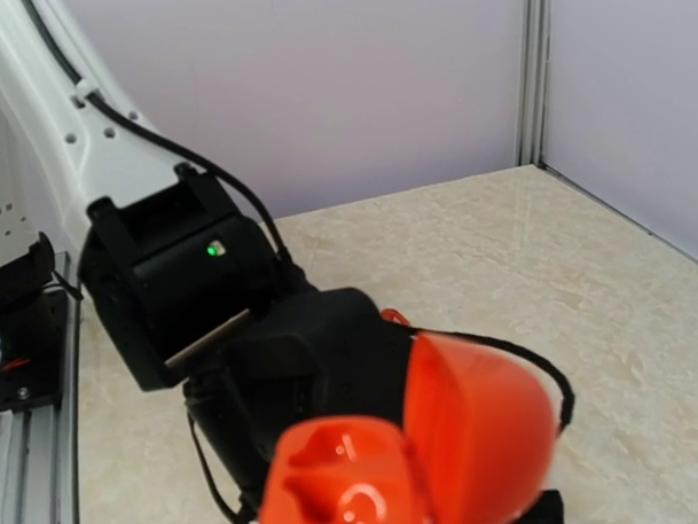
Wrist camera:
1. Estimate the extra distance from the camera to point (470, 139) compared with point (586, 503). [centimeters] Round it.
54 cm
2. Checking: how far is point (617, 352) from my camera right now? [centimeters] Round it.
53 cm
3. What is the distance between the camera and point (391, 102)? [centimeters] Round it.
85 cm
